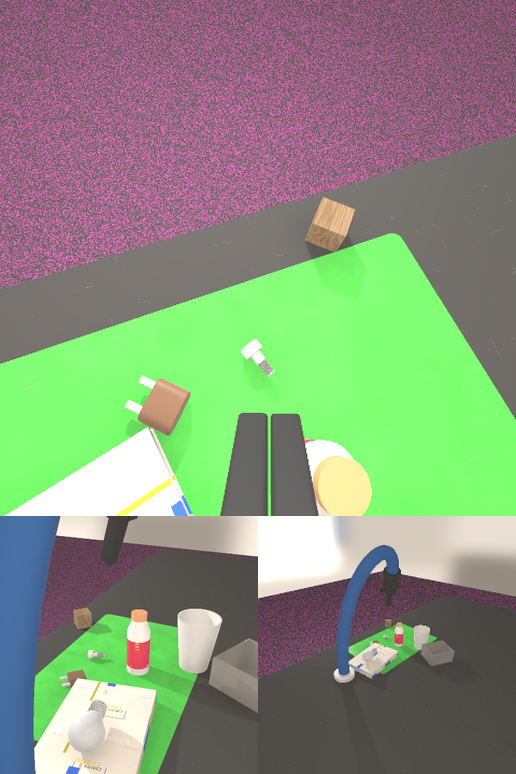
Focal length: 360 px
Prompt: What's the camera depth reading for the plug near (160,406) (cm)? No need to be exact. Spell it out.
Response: thirty-one centimetres

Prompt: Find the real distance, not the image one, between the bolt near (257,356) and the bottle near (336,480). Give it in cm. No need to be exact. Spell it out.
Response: fifteen centimetres

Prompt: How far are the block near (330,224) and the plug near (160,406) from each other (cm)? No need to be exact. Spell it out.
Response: twenty-four centimetres

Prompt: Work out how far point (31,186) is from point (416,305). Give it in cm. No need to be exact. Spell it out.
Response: one hundred fifty centimetres

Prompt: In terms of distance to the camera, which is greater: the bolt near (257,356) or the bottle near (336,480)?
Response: the bolt

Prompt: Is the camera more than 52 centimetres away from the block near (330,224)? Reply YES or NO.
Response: NO

